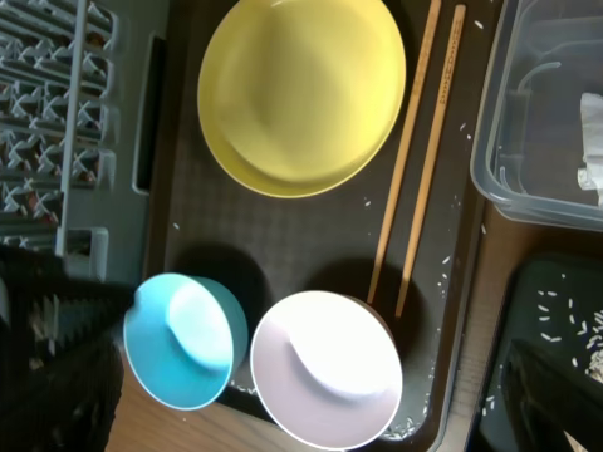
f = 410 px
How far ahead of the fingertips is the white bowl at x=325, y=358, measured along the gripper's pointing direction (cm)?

Around 19.0 centimeters to go.

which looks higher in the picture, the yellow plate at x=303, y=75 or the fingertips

The yellow plate at x=303, y=75 is higher in the picture.

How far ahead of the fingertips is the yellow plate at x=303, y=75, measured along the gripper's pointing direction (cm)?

Around 30.0 centimeters to go.

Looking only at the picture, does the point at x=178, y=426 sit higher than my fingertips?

No.

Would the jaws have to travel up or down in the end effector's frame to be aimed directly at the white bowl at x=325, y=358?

The gripper should go down.

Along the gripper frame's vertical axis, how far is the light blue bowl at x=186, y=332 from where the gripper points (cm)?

Shift 19.3 centimeters down.

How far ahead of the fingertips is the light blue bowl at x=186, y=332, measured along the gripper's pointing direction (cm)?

Around 24.9 centimeters to go.

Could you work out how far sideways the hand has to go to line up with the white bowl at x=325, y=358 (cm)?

Around 1.5 centimeters right.

